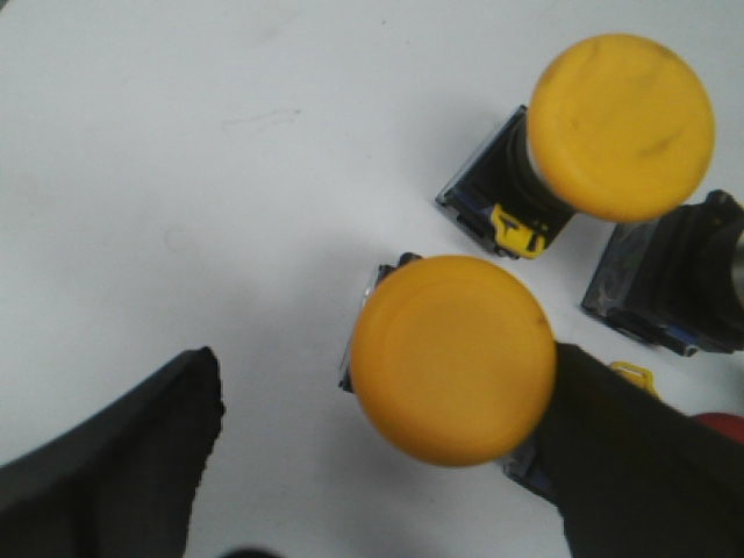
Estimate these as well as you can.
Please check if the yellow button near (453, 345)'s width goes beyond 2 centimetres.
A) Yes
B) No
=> A
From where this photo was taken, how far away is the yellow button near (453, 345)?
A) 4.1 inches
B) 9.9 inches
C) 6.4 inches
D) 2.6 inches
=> A
